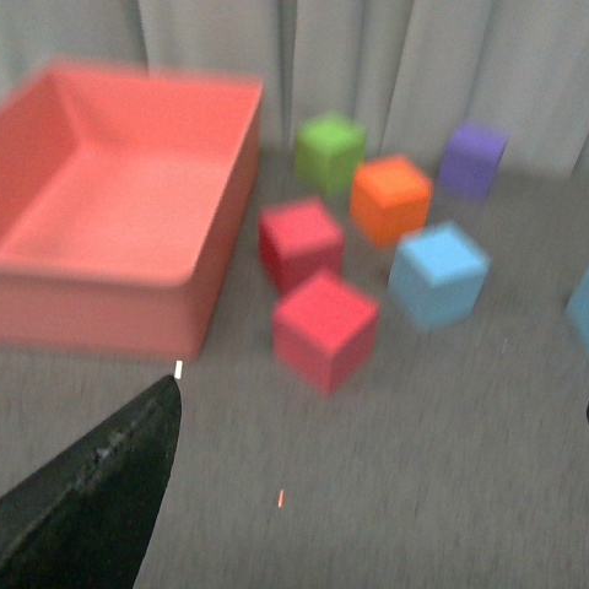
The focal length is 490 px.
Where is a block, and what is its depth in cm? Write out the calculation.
Position in the image: (441, 266)
Endpoints: (409, 236), (468, 313)
Span in the image = sqrt((468 - 409)^2 + (313 - 236)^2) = 97 px
True span ≈ 8.6 cm
Depth = focal length * true span / span in the image = 490 * 8.6 / 97 = 43.4 cm
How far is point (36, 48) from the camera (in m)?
0.58
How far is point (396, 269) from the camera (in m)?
0.44
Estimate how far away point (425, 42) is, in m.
0.56
